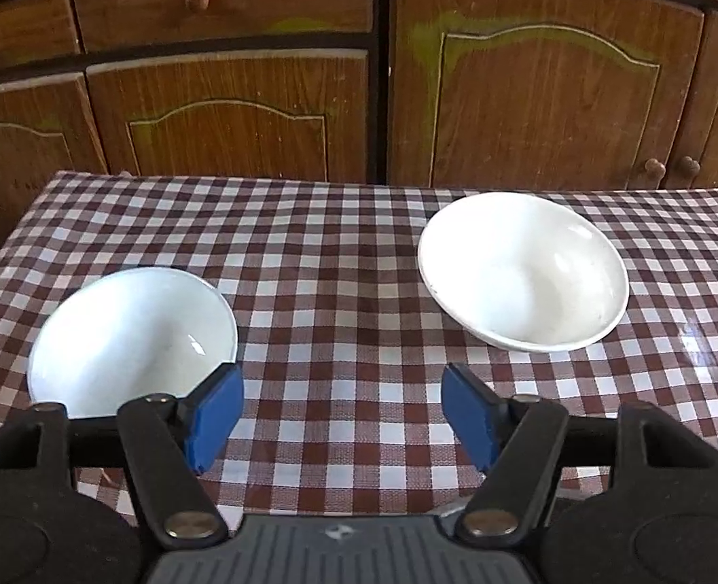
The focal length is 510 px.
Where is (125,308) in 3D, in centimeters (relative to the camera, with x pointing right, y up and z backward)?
(-15.0, -1.2, -30.2)

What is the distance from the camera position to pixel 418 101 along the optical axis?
54.5cm

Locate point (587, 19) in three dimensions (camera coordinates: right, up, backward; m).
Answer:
(0.253, 0.291, -0.453)

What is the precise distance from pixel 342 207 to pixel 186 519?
1.374ft

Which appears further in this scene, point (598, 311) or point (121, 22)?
point (121, 22)

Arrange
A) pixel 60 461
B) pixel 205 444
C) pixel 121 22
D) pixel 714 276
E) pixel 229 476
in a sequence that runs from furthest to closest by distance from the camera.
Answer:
1. pixel 121 22
2. pixel 714 276
3. pixel 229 476
4. pixel 205 444
5. pixel 60 461

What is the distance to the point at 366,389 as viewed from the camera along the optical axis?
1.060ft

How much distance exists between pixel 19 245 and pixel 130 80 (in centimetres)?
26.4

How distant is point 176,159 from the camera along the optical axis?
62.4 cm

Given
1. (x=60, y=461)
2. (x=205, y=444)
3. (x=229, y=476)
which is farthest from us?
(x=229, y=476)

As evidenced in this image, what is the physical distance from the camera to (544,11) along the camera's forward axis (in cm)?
45.5

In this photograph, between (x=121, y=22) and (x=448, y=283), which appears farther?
(x=121, y=22)

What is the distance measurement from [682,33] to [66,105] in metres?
0.780

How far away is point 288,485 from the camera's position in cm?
27.6

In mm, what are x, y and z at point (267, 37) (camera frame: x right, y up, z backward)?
(-102, 288, -517)

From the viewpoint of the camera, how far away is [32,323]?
35.1 cm

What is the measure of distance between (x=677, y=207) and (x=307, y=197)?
1.349 feet

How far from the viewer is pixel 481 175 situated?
1.979 feet

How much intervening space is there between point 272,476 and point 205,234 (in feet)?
0.770

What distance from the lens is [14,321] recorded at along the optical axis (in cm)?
34.5

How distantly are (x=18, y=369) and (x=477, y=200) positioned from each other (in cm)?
37.6

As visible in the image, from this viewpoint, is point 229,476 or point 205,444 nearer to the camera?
point 205,444

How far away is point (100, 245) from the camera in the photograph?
420 millimetres
